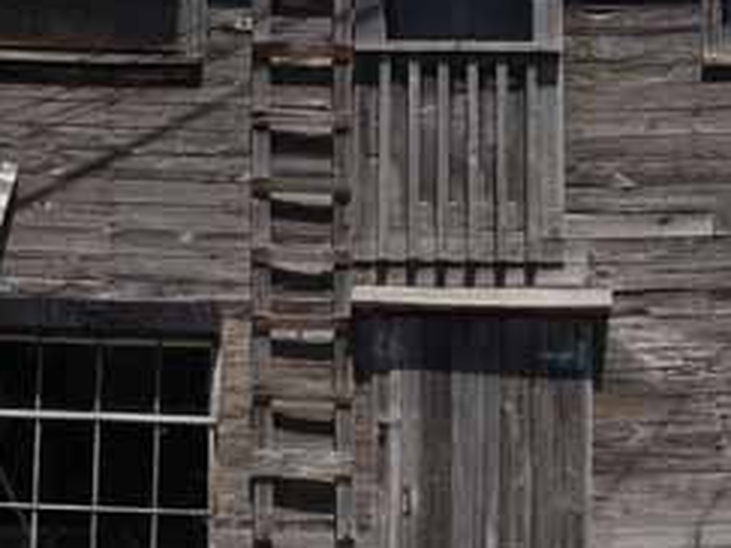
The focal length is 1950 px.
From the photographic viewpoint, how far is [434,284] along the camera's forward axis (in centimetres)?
1241

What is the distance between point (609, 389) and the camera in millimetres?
12381

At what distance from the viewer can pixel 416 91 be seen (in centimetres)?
1246

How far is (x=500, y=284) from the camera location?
12.4 m

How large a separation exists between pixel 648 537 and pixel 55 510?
3.76 m

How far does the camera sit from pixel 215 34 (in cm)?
1258

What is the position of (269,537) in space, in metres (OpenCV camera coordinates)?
(-0.60, 1.65, 12.34)

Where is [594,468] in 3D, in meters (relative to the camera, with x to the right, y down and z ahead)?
(1.44, 1.22, 12.33)

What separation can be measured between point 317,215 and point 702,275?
2.49m

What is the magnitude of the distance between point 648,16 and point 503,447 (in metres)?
2.92

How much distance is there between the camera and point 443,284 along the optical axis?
12.4 meters

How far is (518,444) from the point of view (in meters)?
12.3

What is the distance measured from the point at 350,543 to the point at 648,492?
6.24 feet

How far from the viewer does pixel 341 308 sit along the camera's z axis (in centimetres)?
1238

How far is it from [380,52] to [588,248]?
72.0 inches

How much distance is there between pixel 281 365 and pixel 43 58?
2501 mm

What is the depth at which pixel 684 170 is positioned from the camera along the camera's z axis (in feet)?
40.8

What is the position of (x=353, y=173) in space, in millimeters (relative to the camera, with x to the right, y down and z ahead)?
(-76, -645, 12449)
